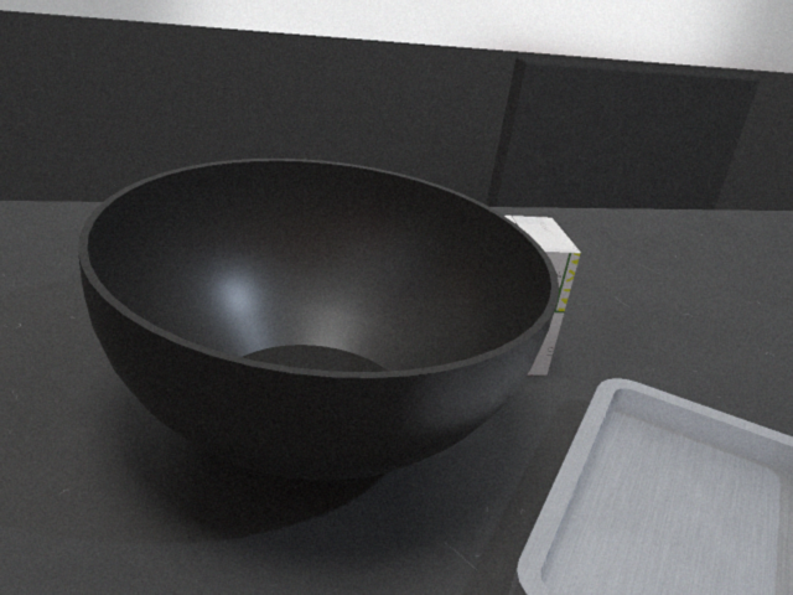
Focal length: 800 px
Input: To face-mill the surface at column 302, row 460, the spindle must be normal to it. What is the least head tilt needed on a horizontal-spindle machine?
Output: About 28 degrees
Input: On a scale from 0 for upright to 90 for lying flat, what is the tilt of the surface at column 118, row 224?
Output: About 5 degrees
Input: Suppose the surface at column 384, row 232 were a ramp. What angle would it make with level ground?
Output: About 74 degrees
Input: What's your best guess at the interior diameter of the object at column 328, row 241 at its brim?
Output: About 13.5 centimetres
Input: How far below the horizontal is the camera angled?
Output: About 29 degrees
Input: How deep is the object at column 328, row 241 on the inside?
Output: About 6.0 centimetres
